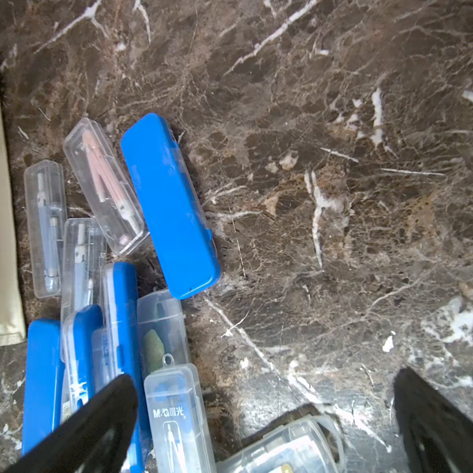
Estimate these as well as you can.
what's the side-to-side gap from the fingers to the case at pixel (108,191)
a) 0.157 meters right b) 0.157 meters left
b
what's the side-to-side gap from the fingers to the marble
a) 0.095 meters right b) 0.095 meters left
a
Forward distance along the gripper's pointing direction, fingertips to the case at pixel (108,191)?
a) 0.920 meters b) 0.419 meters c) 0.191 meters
c
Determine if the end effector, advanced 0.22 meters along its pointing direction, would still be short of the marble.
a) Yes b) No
b
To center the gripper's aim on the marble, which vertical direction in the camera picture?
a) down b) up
b
